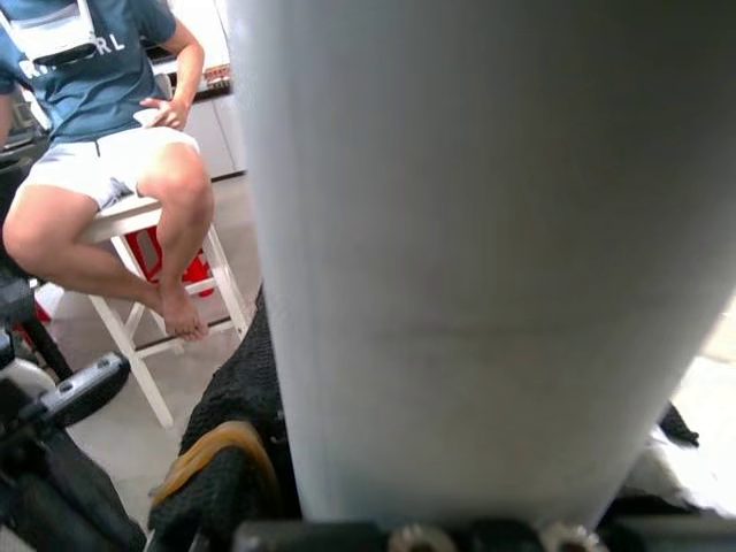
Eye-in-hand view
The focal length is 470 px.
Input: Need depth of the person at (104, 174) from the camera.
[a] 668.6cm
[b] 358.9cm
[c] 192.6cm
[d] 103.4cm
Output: d
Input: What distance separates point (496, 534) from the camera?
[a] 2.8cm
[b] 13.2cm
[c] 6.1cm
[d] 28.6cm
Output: c
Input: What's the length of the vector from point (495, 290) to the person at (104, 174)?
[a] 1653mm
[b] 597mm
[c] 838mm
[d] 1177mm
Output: d
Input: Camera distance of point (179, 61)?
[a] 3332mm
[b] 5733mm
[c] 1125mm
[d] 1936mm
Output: c
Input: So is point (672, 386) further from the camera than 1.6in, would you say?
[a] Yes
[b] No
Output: a
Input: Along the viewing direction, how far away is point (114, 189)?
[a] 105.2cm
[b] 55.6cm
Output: a
